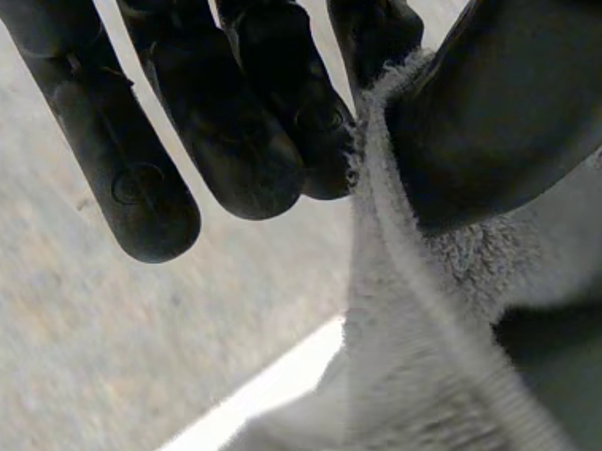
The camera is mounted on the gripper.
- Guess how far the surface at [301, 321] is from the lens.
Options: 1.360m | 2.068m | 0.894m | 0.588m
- 0.588m
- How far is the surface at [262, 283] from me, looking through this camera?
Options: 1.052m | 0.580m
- 0.580m
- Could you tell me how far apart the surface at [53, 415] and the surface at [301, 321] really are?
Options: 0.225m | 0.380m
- 0.225m
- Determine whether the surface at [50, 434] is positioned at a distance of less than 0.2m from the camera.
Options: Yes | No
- No
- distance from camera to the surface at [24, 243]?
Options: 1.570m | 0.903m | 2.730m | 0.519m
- 0.519m
